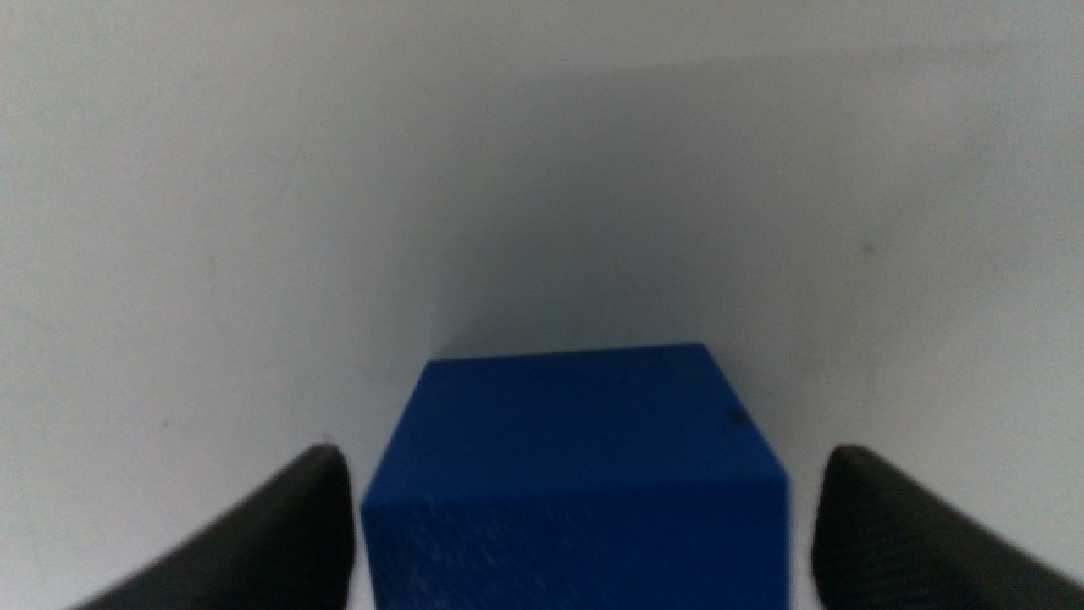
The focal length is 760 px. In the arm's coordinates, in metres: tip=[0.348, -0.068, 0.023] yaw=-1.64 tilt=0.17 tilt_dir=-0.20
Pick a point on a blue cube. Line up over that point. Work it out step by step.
Blue cube: at (576, 475)
Where the gripper would land: (578, 515)
Offset right in the image ≈ -0.001 m
Offset up in the image ≈ 0.013 m
Image right, in the arm's axes = (cos(yaw), sin(yaw)) = (cos(-1.64), sin(-1.64)) = (-0.069, -0.998)
Image up, in the arm's axes = (-sin(yaw), cos(yaw)) = (0.998, -0.069)
Move = offset right × image right + offset up × image up = -0.001 × (-0.069, -0.998) + 0.013 × (0.998, -0.069) = (0.013, 0.000) m
Goal = tip + move = (0.348, -0.068) + (0.013, 0.000) = (0.361, -0.068) m
Length of the move = √(0.013² + 0.000²) = 0.013 m
Already lined up (within 0.02 m)? 0.013 < 0.02, so yes
